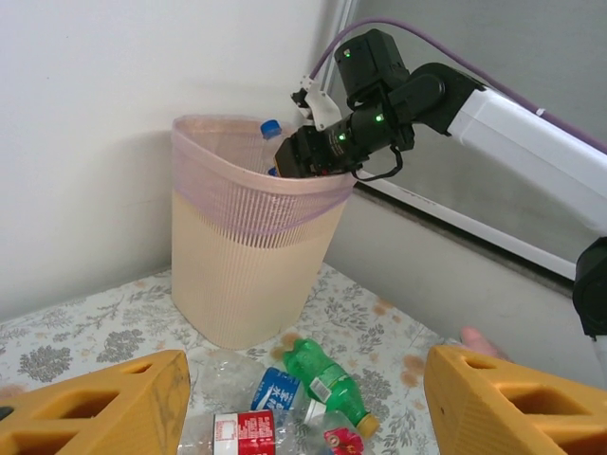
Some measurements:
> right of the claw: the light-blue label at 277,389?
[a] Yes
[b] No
b
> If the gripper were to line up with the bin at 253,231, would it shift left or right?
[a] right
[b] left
b
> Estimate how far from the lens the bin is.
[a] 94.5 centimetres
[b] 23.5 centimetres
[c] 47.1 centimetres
c
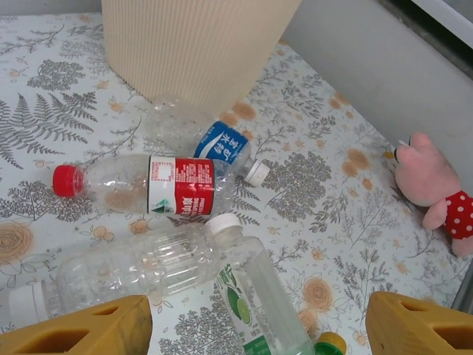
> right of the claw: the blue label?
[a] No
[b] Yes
a
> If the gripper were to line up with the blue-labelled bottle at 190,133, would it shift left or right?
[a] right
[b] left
b
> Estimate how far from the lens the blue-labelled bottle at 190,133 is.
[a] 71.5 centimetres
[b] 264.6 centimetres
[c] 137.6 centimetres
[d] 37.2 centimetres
d
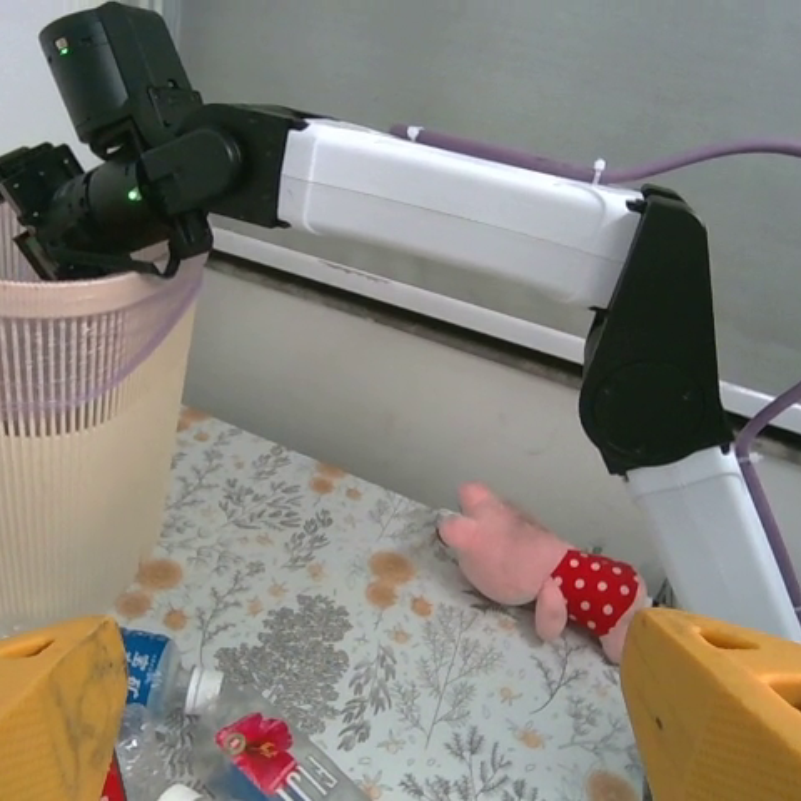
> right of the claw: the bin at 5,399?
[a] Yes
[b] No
b
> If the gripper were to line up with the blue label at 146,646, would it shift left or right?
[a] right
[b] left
b
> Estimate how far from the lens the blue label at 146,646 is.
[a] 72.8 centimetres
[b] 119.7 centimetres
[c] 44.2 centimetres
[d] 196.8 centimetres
c
